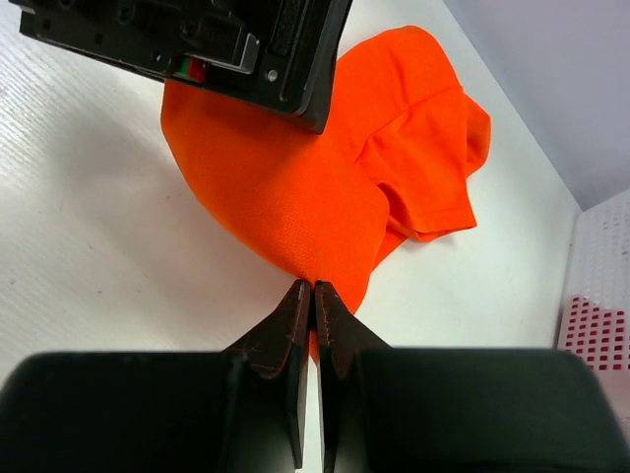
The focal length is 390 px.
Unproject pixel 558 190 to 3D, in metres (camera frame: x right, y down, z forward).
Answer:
(0.356, -0.064, 0.554)

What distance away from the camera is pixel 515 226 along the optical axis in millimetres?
468

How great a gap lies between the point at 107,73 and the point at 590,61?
54.4 centimetres

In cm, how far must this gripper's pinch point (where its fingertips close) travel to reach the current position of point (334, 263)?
1.3

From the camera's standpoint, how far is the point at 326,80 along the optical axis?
15.3 centimetres

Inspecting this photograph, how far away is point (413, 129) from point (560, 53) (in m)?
0.298

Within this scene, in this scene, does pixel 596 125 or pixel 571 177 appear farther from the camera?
pixel 571 177

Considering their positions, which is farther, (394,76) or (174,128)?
(394,76)

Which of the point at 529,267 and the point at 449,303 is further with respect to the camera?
the point at 529,267

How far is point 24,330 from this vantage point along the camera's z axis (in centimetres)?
19.0

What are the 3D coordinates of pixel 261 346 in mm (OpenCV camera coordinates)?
(-11, 24, 83)

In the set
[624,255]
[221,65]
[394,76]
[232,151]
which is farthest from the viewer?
[624,255]

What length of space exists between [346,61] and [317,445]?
0.965 ft

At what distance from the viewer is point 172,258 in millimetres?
237

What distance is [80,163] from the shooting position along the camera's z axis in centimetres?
21.8

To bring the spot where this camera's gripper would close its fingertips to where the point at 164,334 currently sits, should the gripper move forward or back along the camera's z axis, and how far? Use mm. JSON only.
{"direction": "forward", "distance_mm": 77}

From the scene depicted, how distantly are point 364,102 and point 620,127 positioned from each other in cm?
41.7

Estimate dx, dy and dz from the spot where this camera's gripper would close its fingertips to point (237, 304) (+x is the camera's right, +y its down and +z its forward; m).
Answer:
(-0.048, 0.025, 0.105)

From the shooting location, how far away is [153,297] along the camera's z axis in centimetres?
22.6

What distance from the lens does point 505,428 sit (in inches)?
1.15

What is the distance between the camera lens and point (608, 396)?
37.9 cm

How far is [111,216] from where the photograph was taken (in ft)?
0.730

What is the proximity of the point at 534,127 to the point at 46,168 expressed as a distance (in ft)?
2.005

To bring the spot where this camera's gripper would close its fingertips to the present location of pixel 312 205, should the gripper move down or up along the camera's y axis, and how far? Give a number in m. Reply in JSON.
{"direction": "up", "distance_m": 0.032}

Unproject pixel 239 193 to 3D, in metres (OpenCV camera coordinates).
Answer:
(-0.027, -0.016, 0.146)

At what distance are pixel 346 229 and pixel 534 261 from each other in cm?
41.6

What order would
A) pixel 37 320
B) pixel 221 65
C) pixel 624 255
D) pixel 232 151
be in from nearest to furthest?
pixel 221 65, pixel 232 151, pixel 37 320, pixel 624 255
